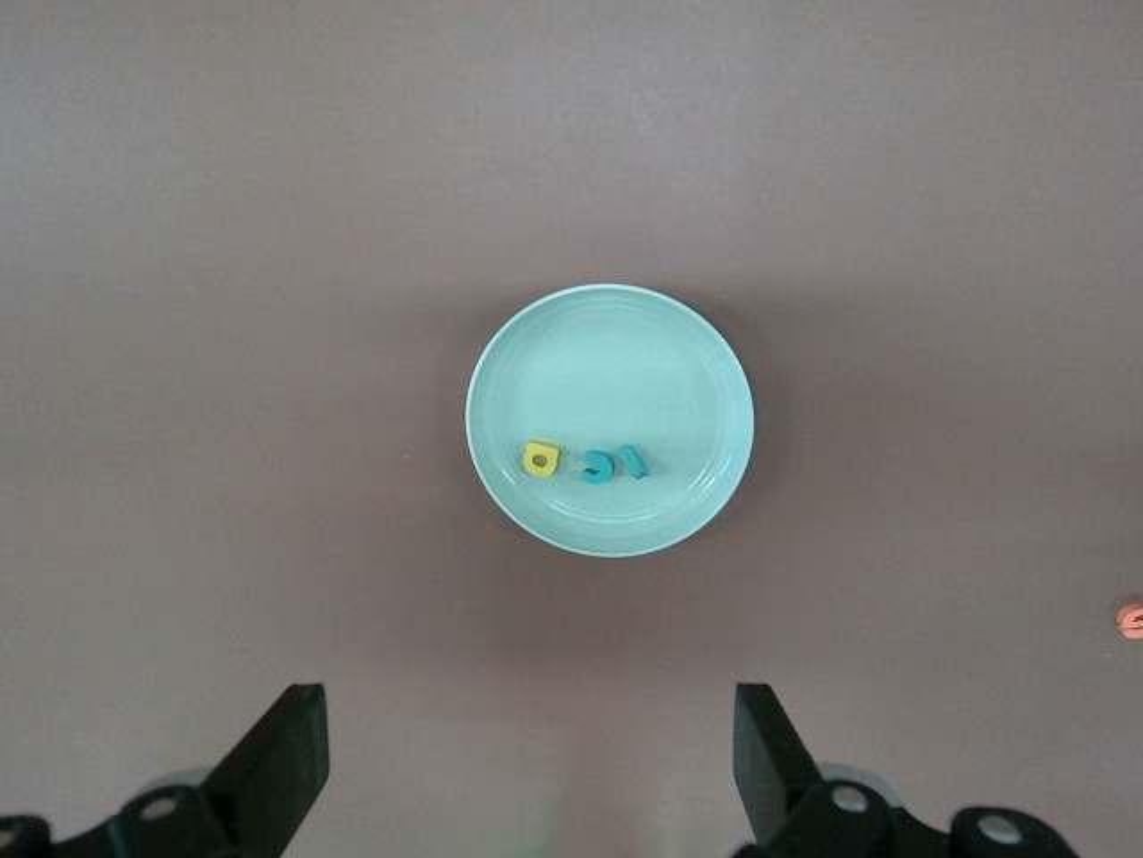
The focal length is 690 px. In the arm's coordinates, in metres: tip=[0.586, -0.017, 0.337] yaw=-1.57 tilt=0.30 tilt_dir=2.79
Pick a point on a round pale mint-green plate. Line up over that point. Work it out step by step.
Round pale mint-green plate: pixel (604, 367)
Going straight down, the gripper lands at: (613, 349)
Error right in the image ~ -0.006 m
Error up in the image ~ -0.013 m
Image right, in the arm's axes = (cos(yaw), sin(yaw)) = (cos(-1.57), sin(-1.57)) = (0.001, -1.000)
Image up, in the arm's axes = (-sin(yaw), cos(yaw)) = (1.000, 0.001)
Move = error right * image right + error up * image up = -0.006 * (0.001, -1.000) + (-0.013) * (1.000, 0.001) = (-0.013, 0.006) m
Goal = tip + move = (0.586, -0.017) + (-0.013, 0.006) = (0.573, -0.011) m
Distance to move = sqrt((-0.013)**2 + 0.006**2) = 0.014 m
Lined up to begin with (within 0.02 m)? 0.014 < 0.02, so yes
